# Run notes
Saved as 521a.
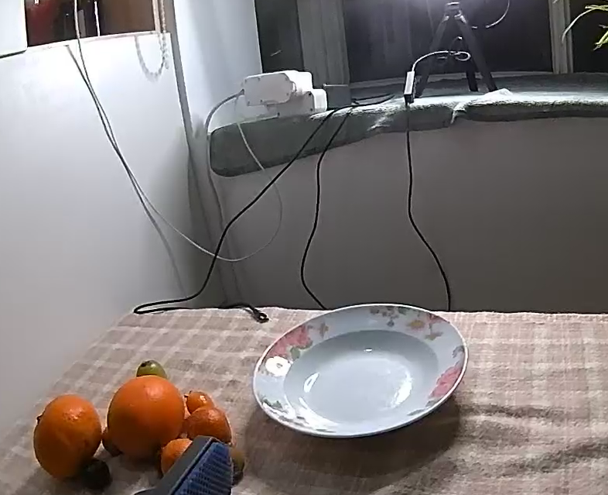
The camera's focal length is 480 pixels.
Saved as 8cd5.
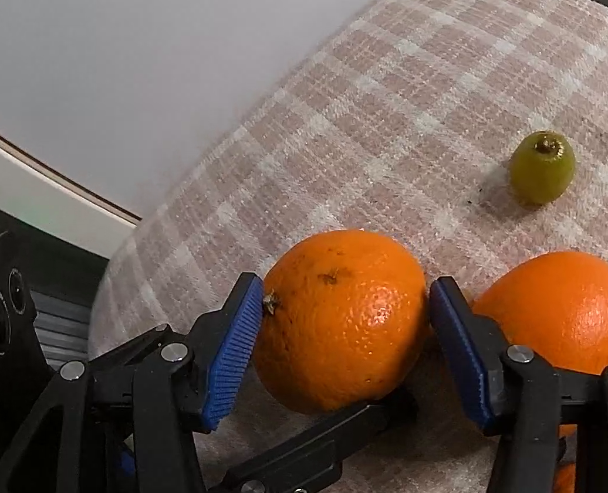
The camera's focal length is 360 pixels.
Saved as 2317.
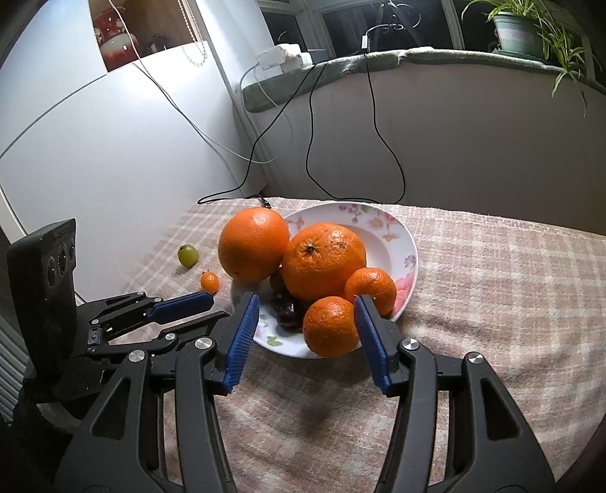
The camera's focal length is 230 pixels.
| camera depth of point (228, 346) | 3.0 inches |
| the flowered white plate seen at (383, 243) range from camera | 8.7 inches |
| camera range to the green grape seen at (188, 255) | 12.7 inches |
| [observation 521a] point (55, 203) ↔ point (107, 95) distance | 7.3 inches |
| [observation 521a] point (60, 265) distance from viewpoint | 23.1 inches |
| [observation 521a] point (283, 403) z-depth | 15.1 inches |
